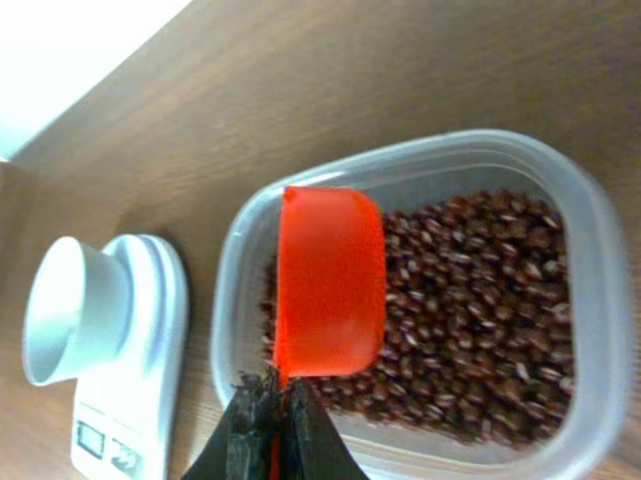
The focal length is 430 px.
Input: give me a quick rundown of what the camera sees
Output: A clear plastic container of dark brown beans sits on a brown surface, with a red-orange scoop held over it. To the left there's a white cup on a white device that looks like a small scale. The top left corner is bright white.
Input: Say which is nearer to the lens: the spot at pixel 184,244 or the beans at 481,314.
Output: beans at 481,314
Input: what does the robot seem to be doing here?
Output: It looks like it's scooping beans, probably to weigh them in the cup on the scale.
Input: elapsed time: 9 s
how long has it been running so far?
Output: 9 seconds
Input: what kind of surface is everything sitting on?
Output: It's a brown surface that looks like wood.
